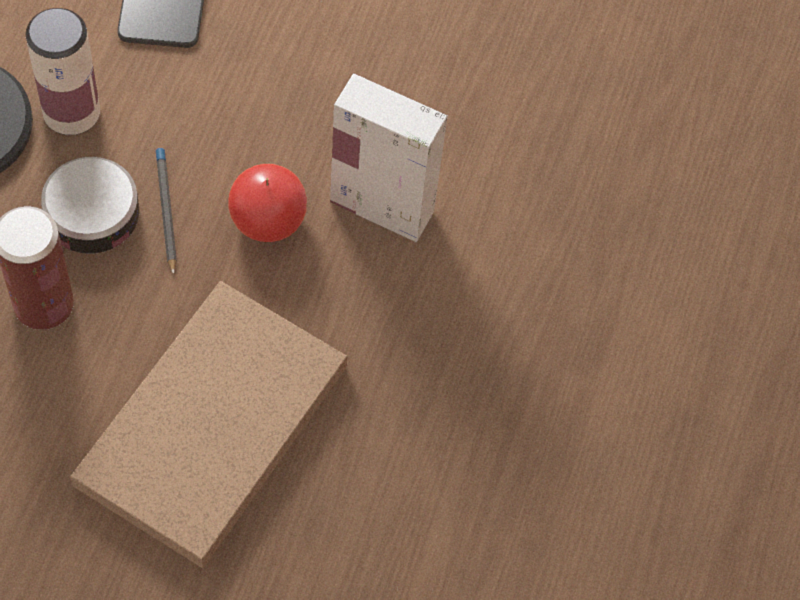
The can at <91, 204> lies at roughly 164 centimeters from the camera.
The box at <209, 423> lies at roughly 156 centimeters from the camera.
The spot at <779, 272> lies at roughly 169 centimeters from the camera.
